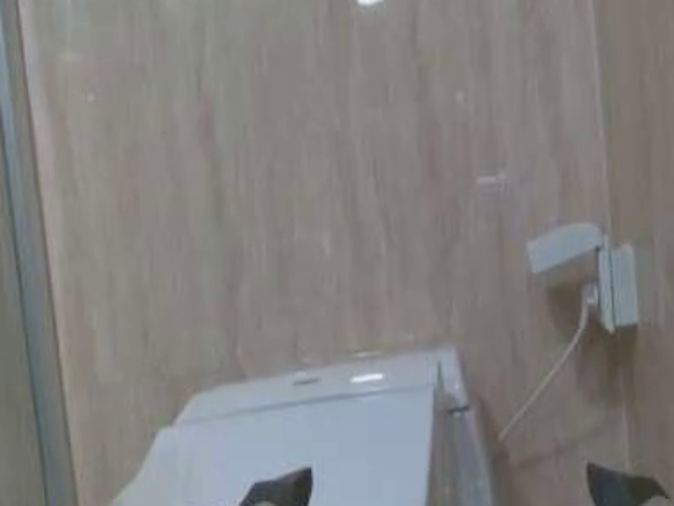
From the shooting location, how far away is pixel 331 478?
633 mm

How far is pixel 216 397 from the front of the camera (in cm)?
89.2

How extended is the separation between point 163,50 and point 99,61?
0.133 meters

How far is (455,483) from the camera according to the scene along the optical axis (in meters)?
0.763

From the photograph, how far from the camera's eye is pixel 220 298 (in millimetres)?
1129

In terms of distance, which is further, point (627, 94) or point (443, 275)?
point (443, 275)

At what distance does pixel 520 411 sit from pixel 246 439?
505mm

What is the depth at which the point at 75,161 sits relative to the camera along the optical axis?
1222 millimetres

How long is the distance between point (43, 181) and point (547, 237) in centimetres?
97.4

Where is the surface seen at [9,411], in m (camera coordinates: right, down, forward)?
(-0.612, 0.228, 1.180)

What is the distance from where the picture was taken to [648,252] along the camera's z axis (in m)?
0.714

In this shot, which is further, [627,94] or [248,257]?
[248,257]

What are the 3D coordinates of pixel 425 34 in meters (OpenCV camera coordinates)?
(0.162, -0.297, 1.054)

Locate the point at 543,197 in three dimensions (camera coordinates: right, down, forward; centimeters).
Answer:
(36.6, -7.6, 98.6)

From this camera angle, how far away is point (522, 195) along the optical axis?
996 millimetres

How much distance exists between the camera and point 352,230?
1075 mm

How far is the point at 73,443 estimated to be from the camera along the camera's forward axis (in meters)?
1.177

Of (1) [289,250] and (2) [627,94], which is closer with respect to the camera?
(2) [627,94]

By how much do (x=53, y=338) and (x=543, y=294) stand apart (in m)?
0.939

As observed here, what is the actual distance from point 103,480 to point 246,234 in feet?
1.469

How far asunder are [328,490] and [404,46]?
0.662 meters
